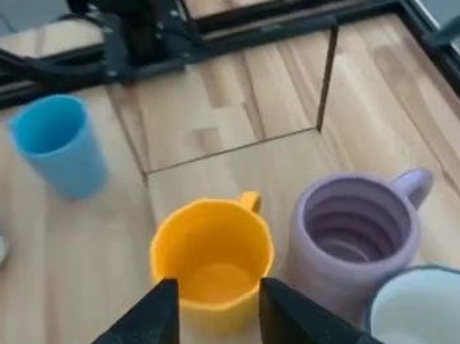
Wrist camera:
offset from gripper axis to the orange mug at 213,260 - 18 mm right, 120 mm down
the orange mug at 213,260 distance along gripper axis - 265 mm
